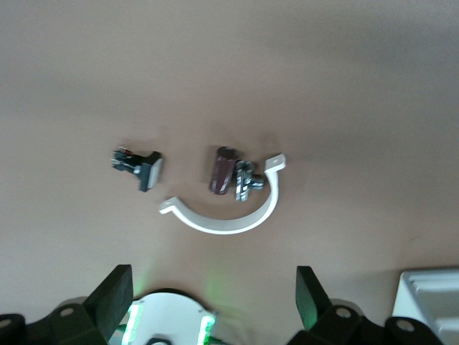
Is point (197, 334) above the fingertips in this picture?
No.
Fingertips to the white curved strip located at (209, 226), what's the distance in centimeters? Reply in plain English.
The gap between the jaw tips and the white curved strip located at (209, 226) is about 27.0 centimeters.
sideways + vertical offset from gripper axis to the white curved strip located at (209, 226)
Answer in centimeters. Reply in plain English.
The in-plane displacement from the gripper axis to the white curved strip located at (209, 226) amounts to 2.4 centimeters left and 3.9 centimeters down.
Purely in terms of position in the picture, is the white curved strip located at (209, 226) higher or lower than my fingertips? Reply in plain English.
The white curved strip located at (209, 226) is higher in the picture.
